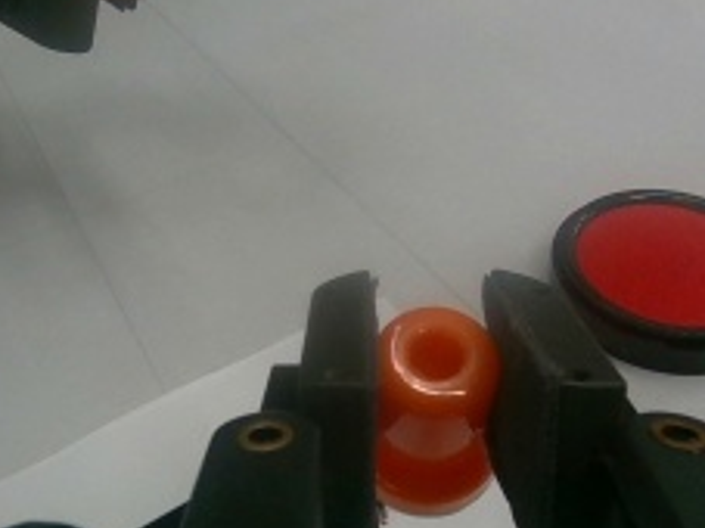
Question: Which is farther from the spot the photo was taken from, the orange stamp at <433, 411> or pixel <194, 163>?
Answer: pixel <194, 163>

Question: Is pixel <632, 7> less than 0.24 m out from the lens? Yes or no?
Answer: no

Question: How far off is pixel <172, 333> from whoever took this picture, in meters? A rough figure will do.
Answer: 0.21 m

